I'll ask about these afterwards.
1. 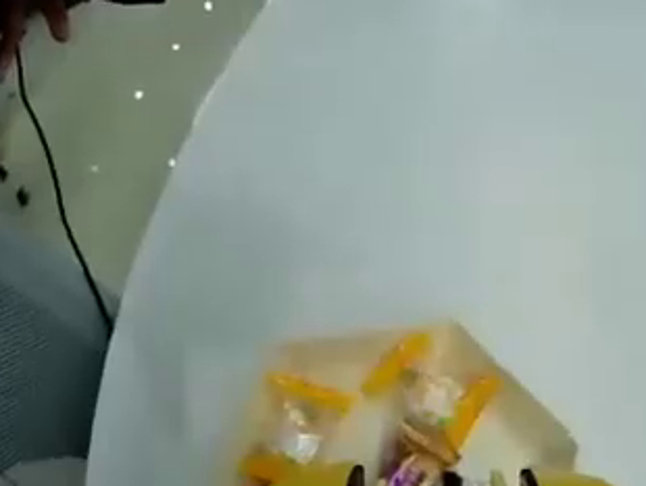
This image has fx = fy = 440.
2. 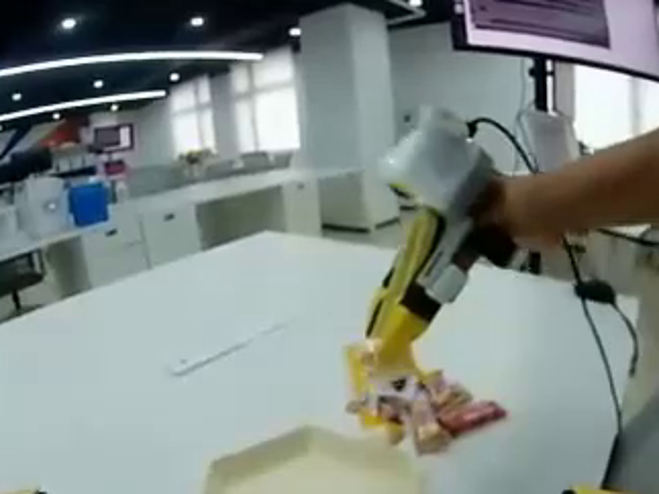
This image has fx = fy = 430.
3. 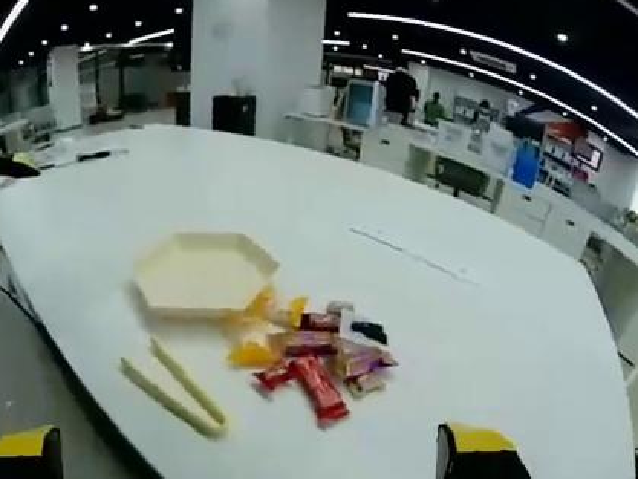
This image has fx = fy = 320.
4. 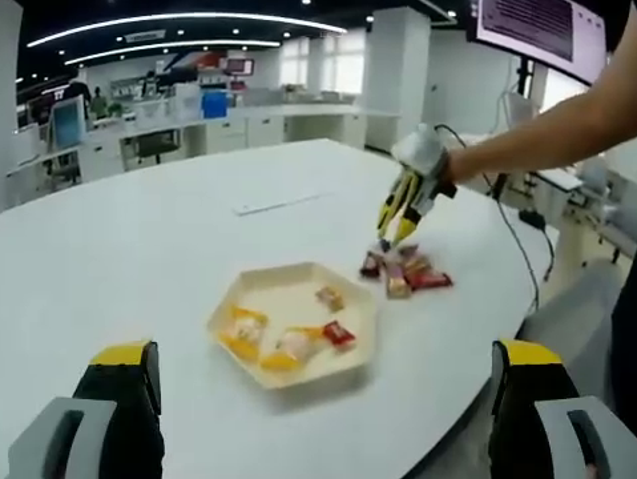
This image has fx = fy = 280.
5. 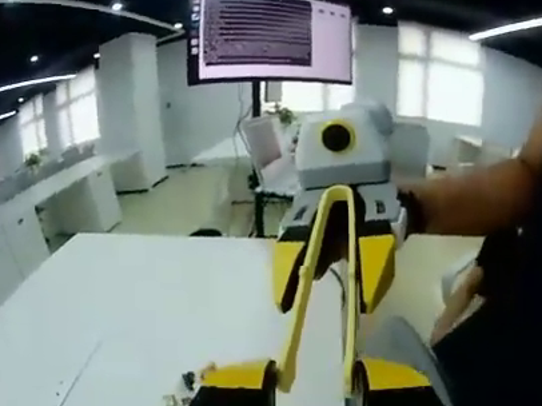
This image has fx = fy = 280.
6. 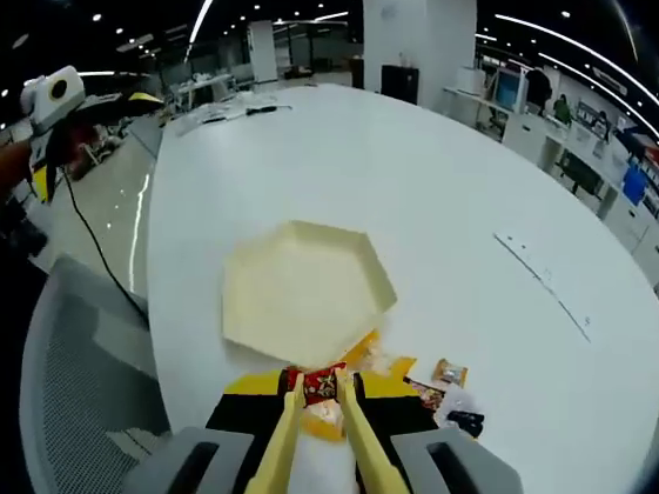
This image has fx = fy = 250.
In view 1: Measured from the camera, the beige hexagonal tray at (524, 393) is 231 mm away.
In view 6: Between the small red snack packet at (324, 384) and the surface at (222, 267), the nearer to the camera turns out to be the small red snack packet at (324, 384).
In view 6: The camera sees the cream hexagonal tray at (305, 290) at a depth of 314 mm.
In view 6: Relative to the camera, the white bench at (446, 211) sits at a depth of 440 mm.
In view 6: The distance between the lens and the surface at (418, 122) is 846 mm.
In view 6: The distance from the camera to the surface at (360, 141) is 672 mm.
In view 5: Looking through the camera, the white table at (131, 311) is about 649 mm away.
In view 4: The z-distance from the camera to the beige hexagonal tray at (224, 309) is 345 mm.
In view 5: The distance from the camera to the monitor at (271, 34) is 820 mm.
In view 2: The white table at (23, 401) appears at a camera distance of 533 mm.
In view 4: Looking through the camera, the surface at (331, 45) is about 5064 mm away.
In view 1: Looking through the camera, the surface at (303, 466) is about 233 mm away.
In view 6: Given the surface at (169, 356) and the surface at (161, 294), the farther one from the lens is the surface at (161, 294).
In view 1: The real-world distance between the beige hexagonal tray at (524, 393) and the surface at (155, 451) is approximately 251 mm.
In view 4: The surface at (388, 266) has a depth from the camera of 469 mm.
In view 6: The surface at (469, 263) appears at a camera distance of 346 mm.
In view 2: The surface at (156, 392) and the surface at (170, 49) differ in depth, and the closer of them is the surface at (156, 392).
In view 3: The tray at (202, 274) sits 461 mm from the camera.
